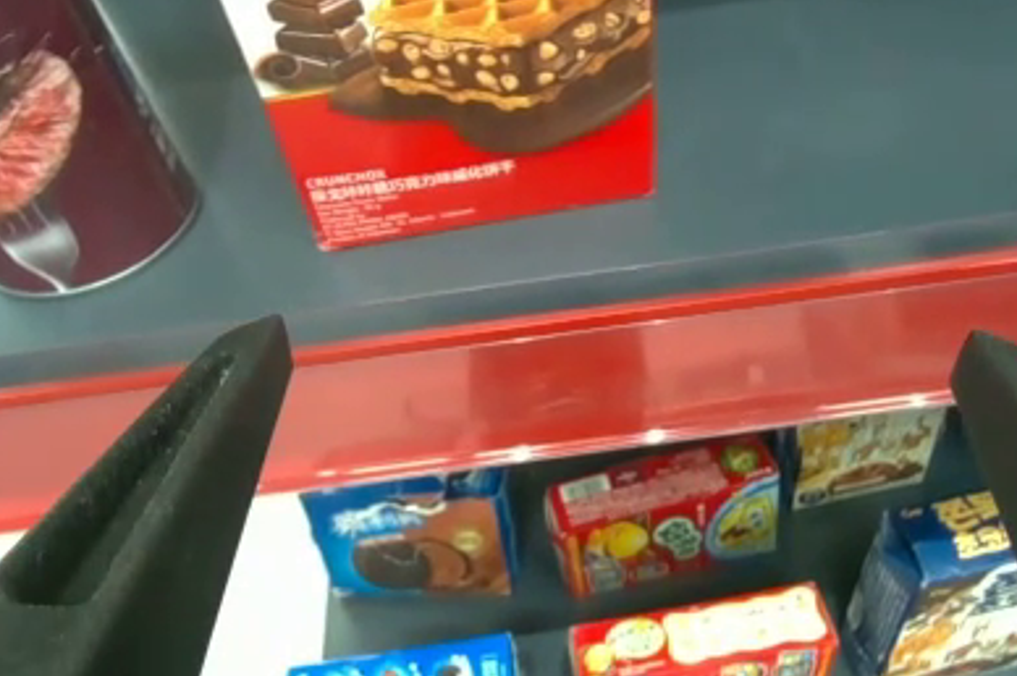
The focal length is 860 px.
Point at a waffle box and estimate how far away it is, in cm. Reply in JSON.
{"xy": [444, 37], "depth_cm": 18.7}
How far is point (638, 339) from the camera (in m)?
0.206
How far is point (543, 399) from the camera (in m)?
0.213
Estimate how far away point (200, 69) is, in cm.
29.9
